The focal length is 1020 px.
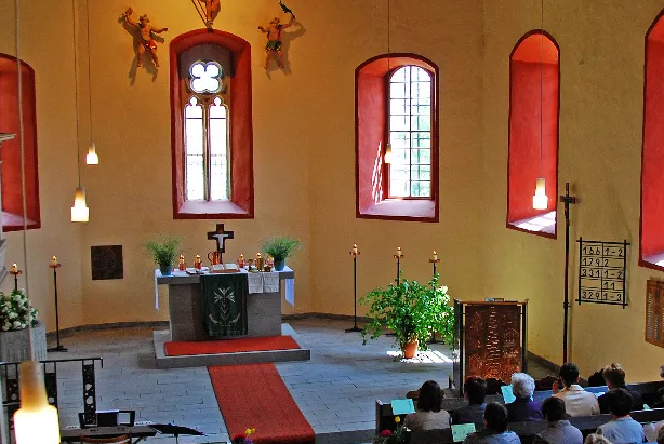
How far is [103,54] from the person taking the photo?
16268mm

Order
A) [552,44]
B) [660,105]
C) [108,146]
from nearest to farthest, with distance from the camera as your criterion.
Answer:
1. [660,105]
2. [552,44]
3. [108,146]

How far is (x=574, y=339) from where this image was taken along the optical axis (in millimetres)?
13018

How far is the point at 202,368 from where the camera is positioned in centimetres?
1407

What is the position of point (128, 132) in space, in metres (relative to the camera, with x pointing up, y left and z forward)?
(1.43, 3.25, 16.55)

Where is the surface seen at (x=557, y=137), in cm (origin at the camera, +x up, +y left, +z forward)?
(114, -304, 1360)

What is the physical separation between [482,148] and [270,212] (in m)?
3.76

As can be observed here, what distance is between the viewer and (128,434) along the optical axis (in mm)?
9412

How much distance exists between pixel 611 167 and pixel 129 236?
8.13 metres

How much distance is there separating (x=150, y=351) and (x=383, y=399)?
14.3ft

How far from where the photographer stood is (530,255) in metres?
14.2

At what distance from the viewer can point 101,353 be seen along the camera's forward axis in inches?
595

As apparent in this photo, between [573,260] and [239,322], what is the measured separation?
506 cm

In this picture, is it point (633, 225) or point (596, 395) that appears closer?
point (596, 395)

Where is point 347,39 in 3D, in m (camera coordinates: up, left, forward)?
(2.95, -0.26, 16.50)

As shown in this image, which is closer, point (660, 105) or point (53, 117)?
point (660, 105)

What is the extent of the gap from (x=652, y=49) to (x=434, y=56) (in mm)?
5047

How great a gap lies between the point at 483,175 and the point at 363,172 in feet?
6.96

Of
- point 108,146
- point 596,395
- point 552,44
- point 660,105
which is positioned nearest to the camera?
point 596,395

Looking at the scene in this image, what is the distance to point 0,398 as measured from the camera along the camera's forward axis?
9.77 m

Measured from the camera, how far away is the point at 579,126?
12984mm

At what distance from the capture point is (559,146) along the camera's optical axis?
13481 millimetres

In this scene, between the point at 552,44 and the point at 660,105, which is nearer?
the point at 660,105
